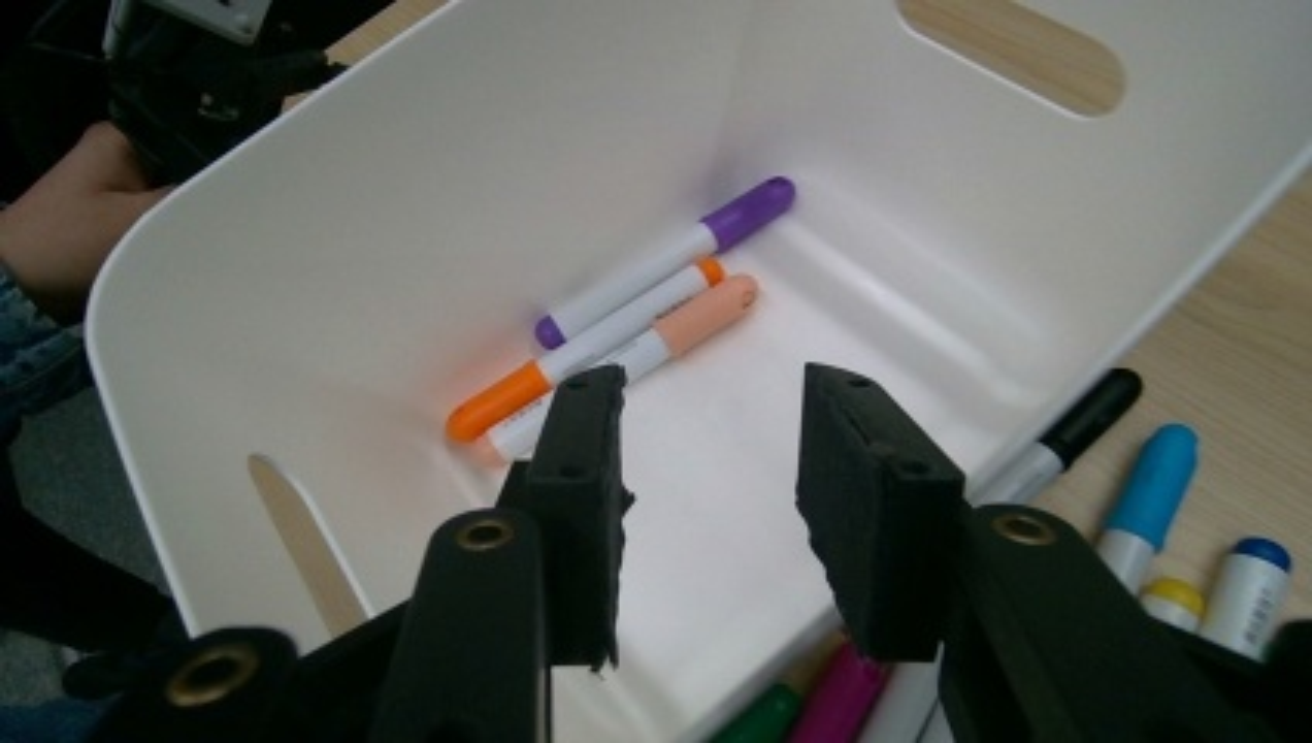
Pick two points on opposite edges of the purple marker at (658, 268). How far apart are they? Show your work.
Actual size ≈ 13.1 cm
Edge pixels: (539, 341), (793, 187)
Apparent size = √((793 - 539)² + (341 - 187)²) = 297 px
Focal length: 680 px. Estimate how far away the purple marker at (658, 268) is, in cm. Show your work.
Depth = focal length × actual size / apparent size = 680 × 13.1 / 297 = 30.0 cm
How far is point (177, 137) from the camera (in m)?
0.29
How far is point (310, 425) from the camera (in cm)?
22.1
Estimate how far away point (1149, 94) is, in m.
0.18
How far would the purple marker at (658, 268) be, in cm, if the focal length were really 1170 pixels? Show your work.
Depth = focal length × actual size / apparent size = 1170 × 13.1 / 297 = 51.6 cm
